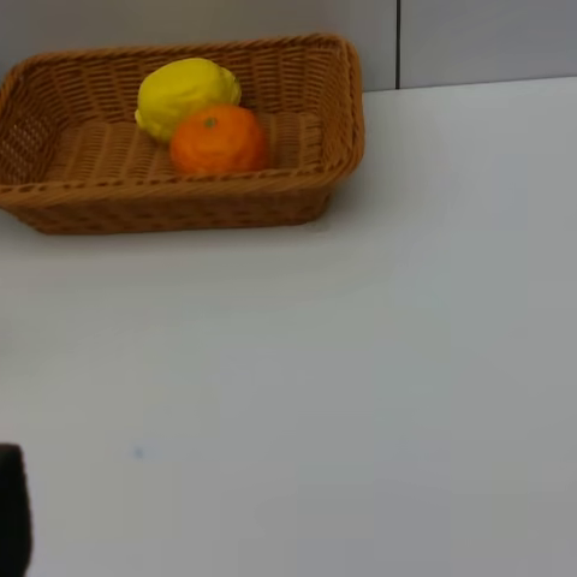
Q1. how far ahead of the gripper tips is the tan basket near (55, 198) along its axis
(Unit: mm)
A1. 399 millimeters.

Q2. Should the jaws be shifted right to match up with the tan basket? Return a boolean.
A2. False

